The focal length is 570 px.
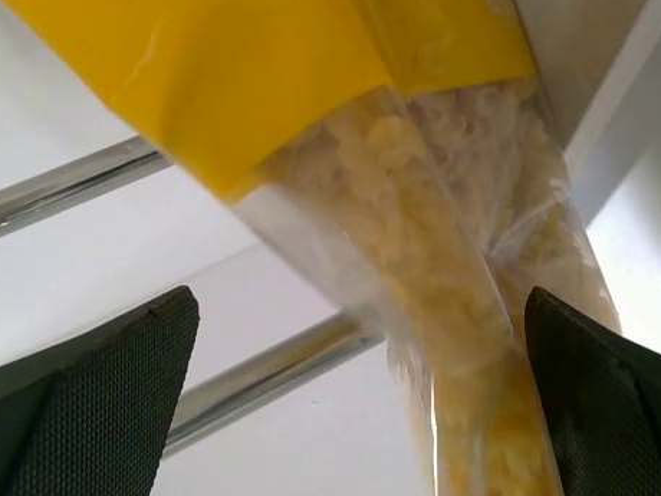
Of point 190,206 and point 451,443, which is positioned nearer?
point 451,443

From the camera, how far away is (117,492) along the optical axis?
4.24 inches

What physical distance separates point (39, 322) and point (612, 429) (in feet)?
2.140

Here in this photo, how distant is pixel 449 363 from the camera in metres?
0.125

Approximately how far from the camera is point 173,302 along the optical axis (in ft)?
0.442

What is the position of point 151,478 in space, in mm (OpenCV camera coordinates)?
(-37, 48, 124)

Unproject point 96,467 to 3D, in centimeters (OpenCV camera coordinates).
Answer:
(-3.9, 3.7, 10.1)

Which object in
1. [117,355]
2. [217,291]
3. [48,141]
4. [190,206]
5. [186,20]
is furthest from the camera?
[217,291]

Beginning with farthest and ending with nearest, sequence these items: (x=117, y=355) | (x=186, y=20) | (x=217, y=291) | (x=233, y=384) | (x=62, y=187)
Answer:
1. (x=217, y=291)
2. (x=62, y=187)
3. (x=233, y=384)
4. (x=186, y=20)
5. (x=117, y=355)

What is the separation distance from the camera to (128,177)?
354 mm

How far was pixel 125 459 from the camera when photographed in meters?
0.110

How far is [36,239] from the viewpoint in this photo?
0.521 meters

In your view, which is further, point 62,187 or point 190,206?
point 190,206

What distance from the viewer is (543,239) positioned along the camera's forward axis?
0.472 ft

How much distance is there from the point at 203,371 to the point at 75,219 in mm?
231

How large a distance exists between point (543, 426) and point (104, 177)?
0.992 feet

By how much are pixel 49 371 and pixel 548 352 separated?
9.4cm

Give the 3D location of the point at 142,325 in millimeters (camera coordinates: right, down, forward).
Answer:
(-37, 16, 117)

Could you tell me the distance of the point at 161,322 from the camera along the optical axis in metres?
0.127

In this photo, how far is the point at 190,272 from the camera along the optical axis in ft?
2.299

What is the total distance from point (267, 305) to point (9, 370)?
600 mm

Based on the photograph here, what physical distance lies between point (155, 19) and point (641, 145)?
0.206 metres

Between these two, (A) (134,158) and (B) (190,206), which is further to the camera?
(B) (190,206)
